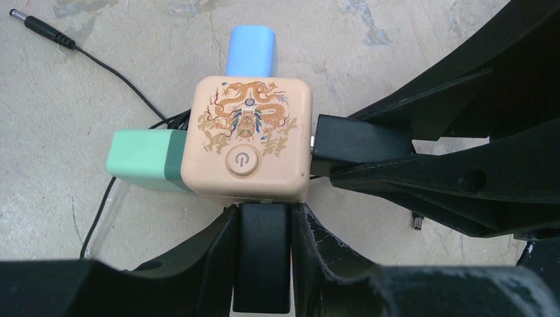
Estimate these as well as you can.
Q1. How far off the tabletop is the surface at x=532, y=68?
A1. ~14.1 centimetres.

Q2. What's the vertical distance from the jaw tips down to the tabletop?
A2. ~5.0 centimetres.

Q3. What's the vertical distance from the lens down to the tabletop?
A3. ~19.5 centimetres.

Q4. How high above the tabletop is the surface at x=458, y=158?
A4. ~12.4 centimetres.

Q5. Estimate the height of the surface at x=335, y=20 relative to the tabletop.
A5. ~0.0 centimetres.

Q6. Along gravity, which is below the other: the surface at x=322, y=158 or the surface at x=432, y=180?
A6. The surface at x=322, y=158.

